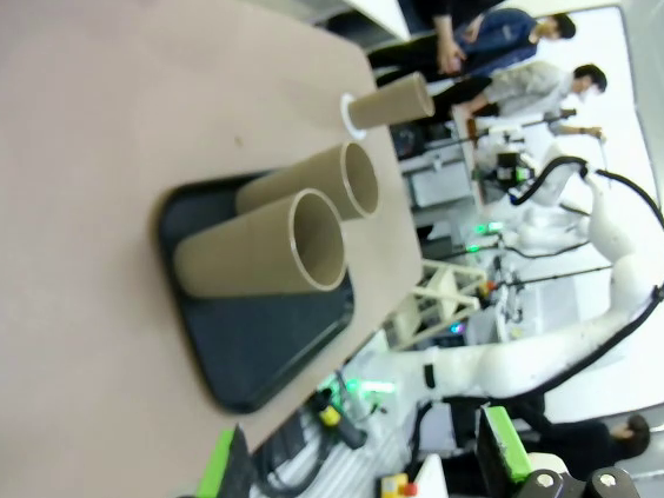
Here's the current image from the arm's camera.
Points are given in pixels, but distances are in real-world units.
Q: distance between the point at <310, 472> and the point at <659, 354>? 401 cm
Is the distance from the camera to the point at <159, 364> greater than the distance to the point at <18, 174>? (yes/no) Yes
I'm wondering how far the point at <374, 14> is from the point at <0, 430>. 132 cm
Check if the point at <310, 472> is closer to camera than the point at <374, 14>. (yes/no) Yes
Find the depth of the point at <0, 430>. 23 cm
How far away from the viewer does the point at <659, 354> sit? 314 cm
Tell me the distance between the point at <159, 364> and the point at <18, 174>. 22 cm
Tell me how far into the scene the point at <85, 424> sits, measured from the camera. 30 cm
